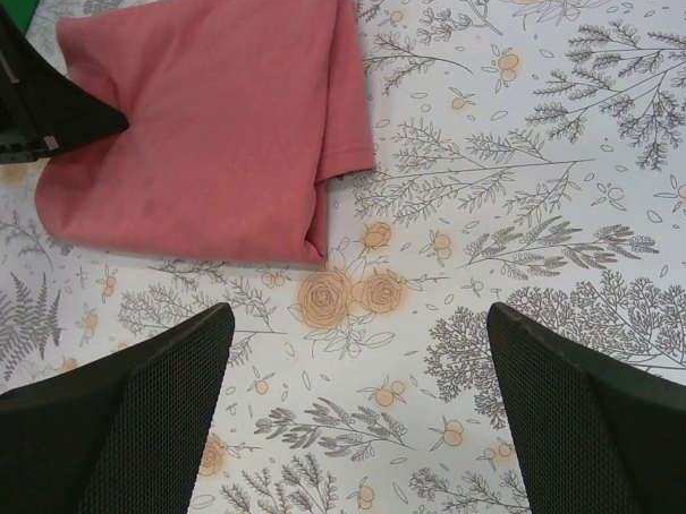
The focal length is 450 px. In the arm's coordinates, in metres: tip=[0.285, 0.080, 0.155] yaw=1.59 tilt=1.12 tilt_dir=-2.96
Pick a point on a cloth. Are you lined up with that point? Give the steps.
Cloth: pixel (235, 80)
Spot straight below the gripper: (434, 333)
Offset right in the image ≈ -0.135 m
Offset up in the image ≈ 0.182 m
Image right, in the arm's axes = (cos(yaw), sin(yaw)) = (cos(1.59), sin(1.59)) = (-0.019, 1.000)
Image up, in the arm's axes = (-sin(yaw), cos(yaw)) = (-1.000, -0.019)
Move = offset right × image right + offset up × image up = -0.135 × (-0.019, 1.000) + 0.182 × (-1.000, -0.019) = (-0.179, -0.138) m
New position = tip + move = (0.285, 0.080) + (-0.179, -0.138) = (0.106, -0.058) m
Distance to move = √((-0.179)² + (-0.138)²) = 0.226 m
Lined up (within 0.02 m)? 0.226 ≥ 0.02, so no
